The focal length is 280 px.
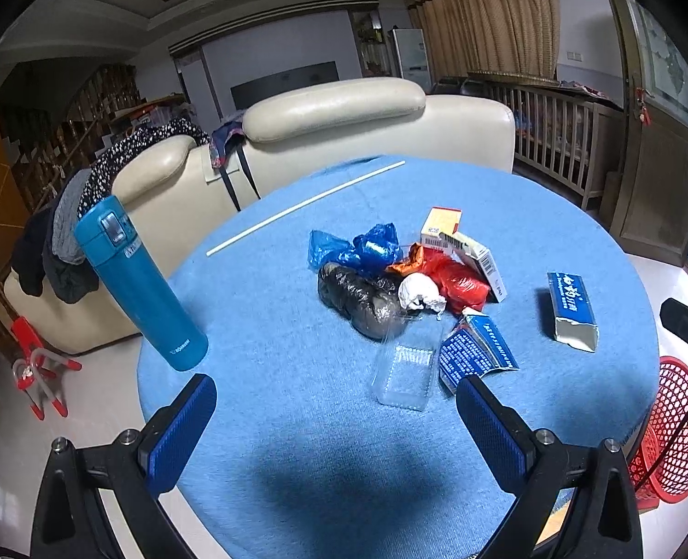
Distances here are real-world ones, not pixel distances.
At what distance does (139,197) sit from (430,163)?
0.915 m

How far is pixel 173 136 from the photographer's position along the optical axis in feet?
2.434

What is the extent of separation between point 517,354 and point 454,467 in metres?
0.136

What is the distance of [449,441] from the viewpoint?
19.9cm

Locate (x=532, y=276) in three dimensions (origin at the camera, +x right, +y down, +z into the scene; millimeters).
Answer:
(260, -8, 327)

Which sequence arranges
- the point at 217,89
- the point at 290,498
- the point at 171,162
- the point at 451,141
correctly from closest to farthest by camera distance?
the point at 290,498 → the point at 171,162 → the point at 451,141 → the point at 217,89

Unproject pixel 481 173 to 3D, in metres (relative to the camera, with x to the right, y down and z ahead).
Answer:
(0.347, -0.270, 0.619)

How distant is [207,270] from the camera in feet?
1.588

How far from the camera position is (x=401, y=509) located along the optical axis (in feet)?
0.532

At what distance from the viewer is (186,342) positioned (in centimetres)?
29.9

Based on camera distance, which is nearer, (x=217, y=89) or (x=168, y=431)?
(x=168, y=431)

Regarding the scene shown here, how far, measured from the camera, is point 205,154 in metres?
0.766

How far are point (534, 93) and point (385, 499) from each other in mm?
2470

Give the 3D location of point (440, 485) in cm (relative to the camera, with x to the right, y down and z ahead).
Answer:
(7.8, 16.1, 17.1)

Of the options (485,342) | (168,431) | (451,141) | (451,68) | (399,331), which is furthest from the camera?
(451,68)

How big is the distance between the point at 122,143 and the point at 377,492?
3.458 feet

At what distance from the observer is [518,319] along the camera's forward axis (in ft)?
0.922

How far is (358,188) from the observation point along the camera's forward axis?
0.633 m

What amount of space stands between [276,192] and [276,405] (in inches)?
23.81

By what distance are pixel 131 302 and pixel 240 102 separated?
4709mm

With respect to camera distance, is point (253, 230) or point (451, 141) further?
point (451, 141)

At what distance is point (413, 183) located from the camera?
612 millimetres

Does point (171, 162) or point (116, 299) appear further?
point (171, 162)
